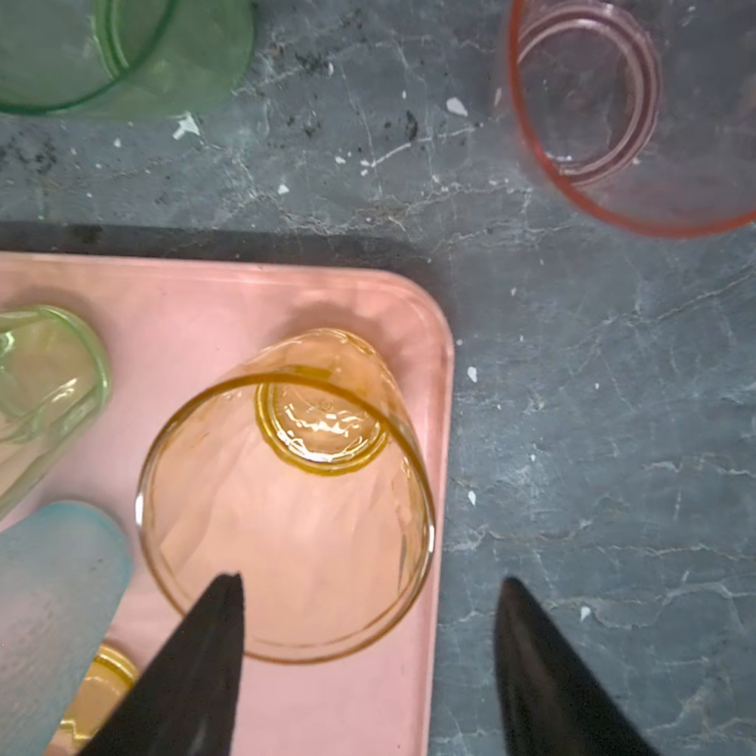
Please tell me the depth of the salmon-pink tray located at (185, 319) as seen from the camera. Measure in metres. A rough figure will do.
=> around 0.23 metres
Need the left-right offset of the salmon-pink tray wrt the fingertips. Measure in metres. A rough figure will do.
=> 0.08 metres to the left
